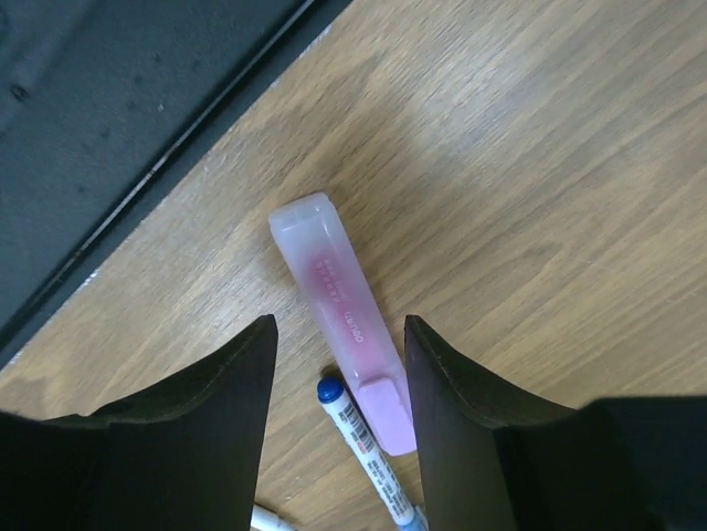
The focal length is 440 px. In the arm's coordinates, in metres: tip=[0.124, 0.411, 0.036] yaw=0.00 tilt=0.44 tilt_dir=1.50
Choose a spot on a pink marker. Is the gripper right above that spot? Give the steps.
Pink marker: pixel (337, 310)
Where the gripper would land: (338, 313)
Error right in the picture ≈ -0.001 m
Error up in the picture ≈ 0.002 m
Picture right, in the arm's axes = (cos(yaw), sin(yaw)) = (cos(0.00), sin(0.00)) = (1.000, 0.000)
Picture up, in the arm's axes = (-sin(yaw), cos(yaw)) = (0.000, 1.000)
Move = error right * picture right + error up * picture up = -0.001 * (1.000, 0.000) + 0.002 * (0.000, 1.000) = (-0.001, 0.002) m
Goal = tip + move = (0.124, 0.411) + (-0.001, 0.002) = (0.123, 0.413) m
Distance to move = sqrt((-0.001)^2 + 0.002^2) = 0.002 m
Lined up (within 0.02 m)? 0.002 < 0.02, so yes
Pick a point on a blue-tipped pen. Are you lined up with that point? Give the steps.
Blue-tipped pen: pixel (370, 454)
Where the gripper would land: (338, 313)
Error right in the picture ≈ 0.012 m
Error up in the picture ≈ -0.076 m
Picture right, in the arm's axes = (cos(yaw), sin(yaw)) = (cos(0.00), sin(0.00)) = (1.000, 0.000)
Picture up, in the arm's axes = (-sin(yaw), cos(yaw)) = (0.000, 1.000)
Move = error right * picture right + error up * picture up = 0.012 * (1.000, 0.000) + (-0.076) * (0.000, 1.000) = (0.012, -0.076) m
Goal = tip + move = (0.124, 0.411) + (0.012, -0.076) = (0.136, 0.335) m
Distance to move = sqrt(0.012^2 + (-0.076)^2) = 0.077 m
Lined up (within 0.02 m)? 0.077 >= 0.02, so no
